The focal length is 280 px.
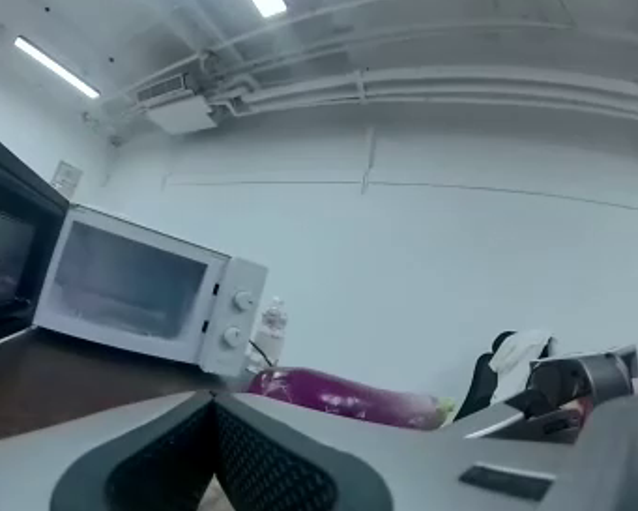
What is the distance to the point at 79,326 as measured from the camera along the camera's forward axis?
14.43 inches

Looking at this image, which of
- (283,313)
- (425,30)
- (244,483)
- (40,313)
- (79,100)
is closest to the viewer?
(244,483)

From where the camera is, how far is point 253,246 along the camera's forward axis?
8.413ft

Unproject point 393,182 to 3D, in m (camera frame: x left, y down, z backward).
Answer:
(-0.633, -0.592, -2.393)

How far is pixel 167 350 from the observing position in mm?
473

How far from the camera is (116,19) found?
1934 millimetres

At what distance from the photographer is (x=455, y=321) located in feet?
6.43

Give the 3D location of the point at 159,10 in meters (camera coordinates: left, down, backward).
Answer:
(1.277, -2.333, -1.811)

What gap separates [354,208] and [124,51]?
10.708 feet

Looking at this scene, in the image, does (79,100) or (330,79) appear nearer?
(330,79)

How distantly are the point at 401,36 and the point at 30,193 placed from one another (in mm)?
2855

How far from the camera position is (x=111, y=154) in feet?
12.35

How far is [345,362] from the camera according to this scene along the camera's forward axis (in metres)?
2.06

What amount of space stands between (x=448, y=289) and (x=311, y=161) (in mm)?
1611

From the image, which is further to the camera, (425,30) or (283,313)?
(425,30)

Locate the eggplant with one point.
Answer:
[345, 397]

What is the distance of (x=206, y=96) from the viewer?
2.64 m

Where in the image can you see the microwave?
[152,296]

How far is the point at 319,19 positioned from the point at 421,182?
68.34 inches
